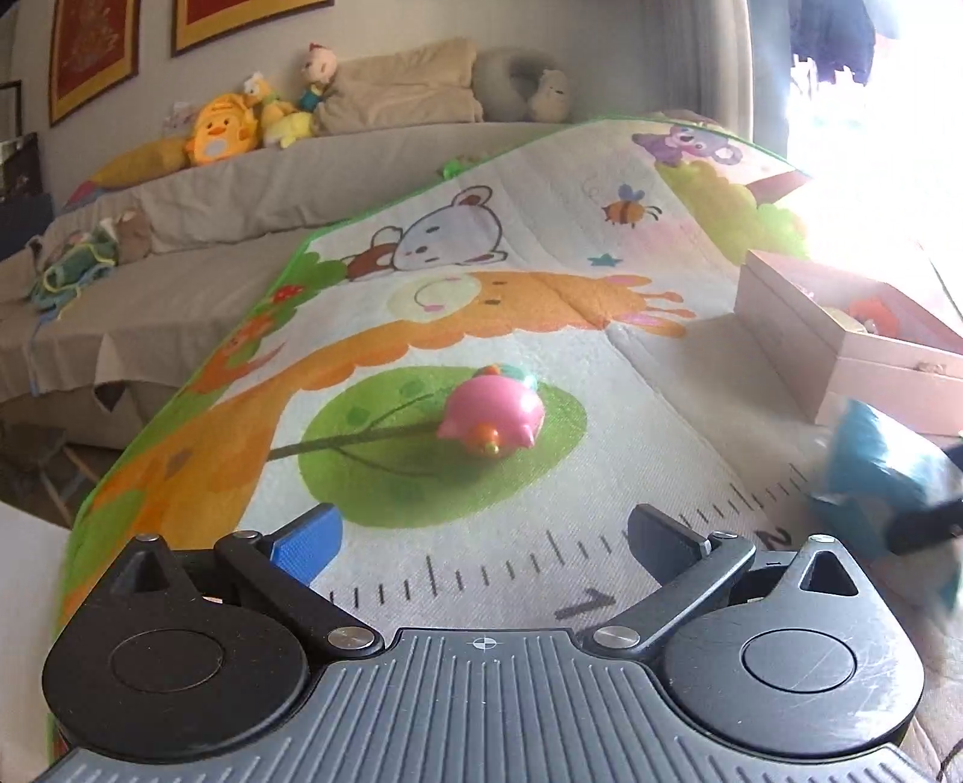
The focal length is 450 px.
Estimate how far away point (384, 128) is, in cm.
107.2
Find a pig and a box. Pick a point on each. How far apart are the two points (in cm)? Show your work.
Pig: pixel (494, 419), depth: about 20.9 cm
Box: pixel (843, 356), depth: about 21.0 cm
Offset across the image: about 21.9 cm
Depth offset = 21.0 - 20.9 = 0.1 cm
Total distance = sqrt(offset across the image^2 + depth offset^2) = sqrt(21.9^2 + 0.1^2) = 21.9 cm
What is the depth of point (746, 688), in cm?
4.3
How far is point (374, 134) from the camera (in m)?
1.072
